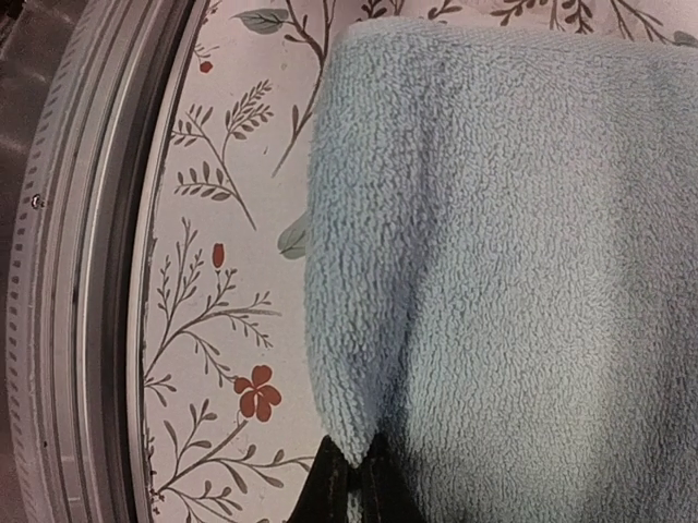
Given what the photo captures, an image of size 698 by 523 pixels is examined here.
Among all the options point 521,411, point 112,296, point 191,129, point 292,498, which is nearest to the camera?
point 521,411

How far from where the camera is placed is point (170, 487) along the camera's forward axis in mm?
122

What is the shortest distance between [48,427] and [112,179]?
0.510ft

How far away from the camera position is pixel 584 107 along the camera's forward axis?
0.259 ft

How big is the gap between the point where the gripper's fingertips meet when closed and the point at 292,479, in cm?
3.0

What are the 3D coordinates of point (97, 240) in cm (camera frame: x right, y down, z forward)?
(-12.6, -0.9, 15.6)

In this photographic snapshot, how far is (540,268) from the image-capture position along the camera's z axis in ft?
0.259

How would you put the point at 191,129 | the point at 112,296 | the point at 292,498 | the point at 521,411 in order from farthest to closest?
the point at 112,296, the point at 191,129, the point at 292,498, the point at 521,411

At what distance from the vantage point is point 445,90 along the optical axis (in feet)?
0.294

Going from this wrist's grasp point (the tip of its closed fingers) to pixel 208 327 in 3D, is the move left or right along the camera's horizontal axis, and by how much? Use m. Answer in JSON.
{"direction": "left", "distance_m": 0.051}

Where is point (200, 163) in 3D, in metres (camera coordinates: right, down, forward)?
(-0.058, -0.037, 0.133)

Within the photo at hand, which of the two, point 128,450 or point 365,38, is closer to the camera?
point 365,38

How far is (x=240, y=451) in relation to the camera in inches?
4.43

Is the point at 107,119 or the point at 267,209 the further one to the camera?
the point at 107,119

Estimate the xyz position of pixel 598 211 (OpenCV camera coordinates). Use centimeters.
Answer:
(6.0, -1.1, 7.6)

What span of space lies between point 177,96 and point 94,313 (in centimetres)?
11.2

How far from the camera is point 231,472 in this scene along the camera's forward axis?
113mm

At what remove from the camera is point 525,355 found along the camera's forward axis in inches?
3.06

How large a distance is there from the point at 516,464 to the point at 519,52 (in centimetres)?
10.9

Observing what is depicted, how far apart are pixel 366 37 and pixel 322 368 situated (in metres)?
0.090

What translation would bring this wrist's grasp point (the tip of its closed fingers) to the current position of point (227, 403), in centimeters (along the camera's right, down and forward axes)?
(-4.4, -0.3, 2.3)

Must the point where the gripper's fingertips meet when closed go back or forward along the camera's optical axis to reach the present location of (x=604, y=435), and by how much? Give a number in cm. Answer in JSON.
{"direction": "back", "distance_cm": 2.6}

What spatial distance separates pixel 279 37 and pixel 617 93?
123mm

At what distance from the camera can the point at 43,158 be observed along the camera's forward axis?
7.40 inches

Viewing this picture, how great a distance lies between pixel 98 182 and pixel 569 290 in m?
0.204

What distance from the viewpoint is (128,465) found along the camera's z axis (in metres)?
0.152

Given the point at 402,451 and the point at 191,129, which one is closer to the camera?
the point at 402,451
